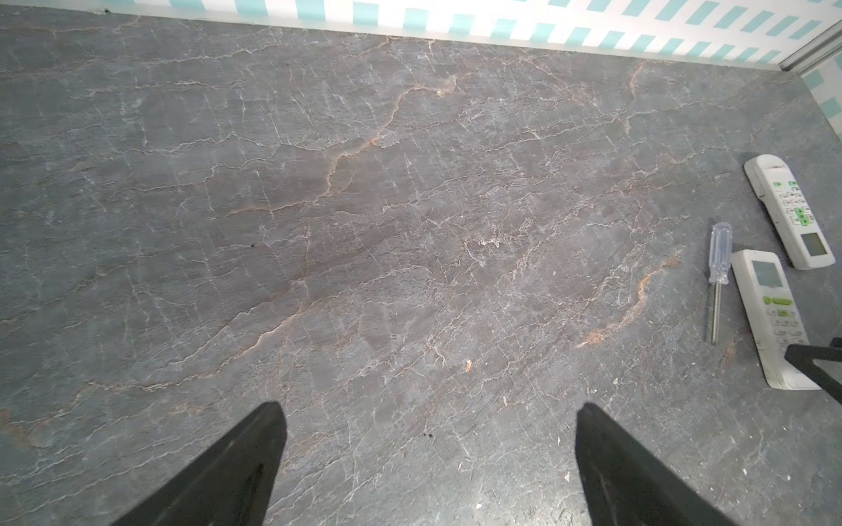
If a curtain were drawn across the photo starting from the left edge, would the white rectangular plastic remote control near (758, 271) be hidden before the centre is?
No
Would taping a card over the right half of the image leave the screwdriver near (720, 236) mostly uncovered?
No
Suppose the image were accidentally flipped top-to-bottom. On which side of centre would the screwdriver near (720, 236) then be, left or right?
Right
